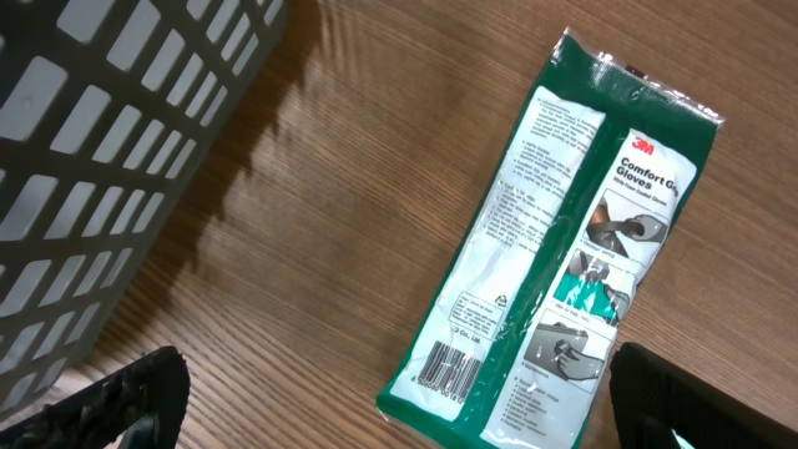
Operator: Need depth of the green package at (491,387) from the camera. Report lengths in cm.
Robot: The depth is 27.0 centimeters.
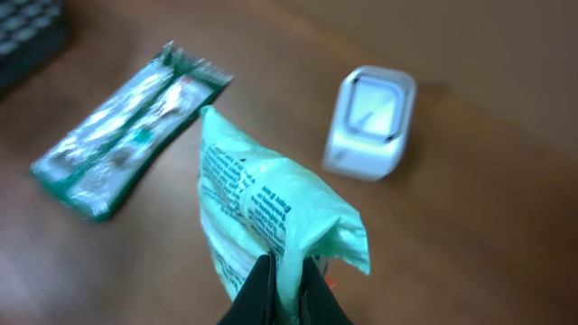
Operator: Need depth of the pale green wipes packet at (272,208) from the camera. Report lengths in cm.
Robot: The depth is 9.4 centimeters.
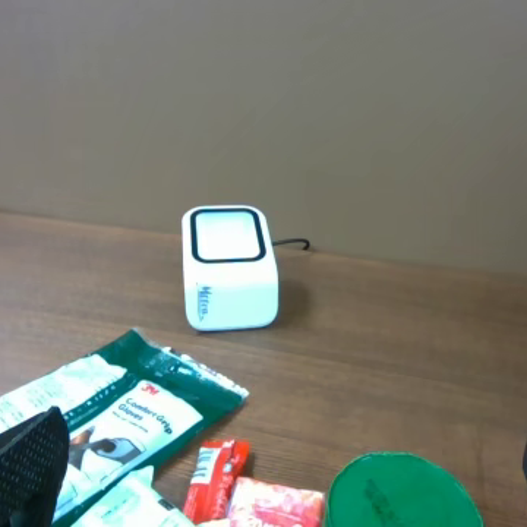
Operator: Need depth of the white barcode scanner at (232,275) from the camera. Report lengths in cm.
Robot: The depth is 44.5 centimeters.
